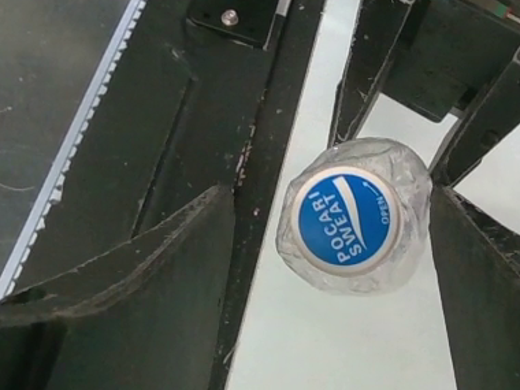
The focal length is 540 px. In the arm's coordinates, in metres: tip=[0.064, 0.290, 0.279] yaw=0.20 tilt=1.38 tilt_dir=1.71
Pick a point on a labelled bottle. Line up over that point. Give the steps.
Labelled bottle: pixel (353, 221)
Going straight down, the gripper lands at: (330, 196)
Error right in the picture: about 0.004 m
Error up in the picture: about -0.009 m
Picture right, in the arm's axes = (cos(yaw), sin(yaw)) = (cos(0.20), sin(0.20)) = (0.980, 0.199)
Picture up, in the arm's axes = (-sin(yaw), cos(yaw)) = (-0.199, 0.980)
Move = error right * picture right + error up * picture up = 0.004 * (0.980, 0.199) + (-0.009) * (-0.199, 0.980) = (0.006, -0.008) m
New position = tip + move = (0.064, 0.290) + (0.006, -0.008) = (0.070, 0.282) m
Length of the move = sqrt(0.006^2 + (-0.008)^2) = 0.010 m
Lined up to begin with (within 0.02 m)? 0.010 < 0.02, so yes
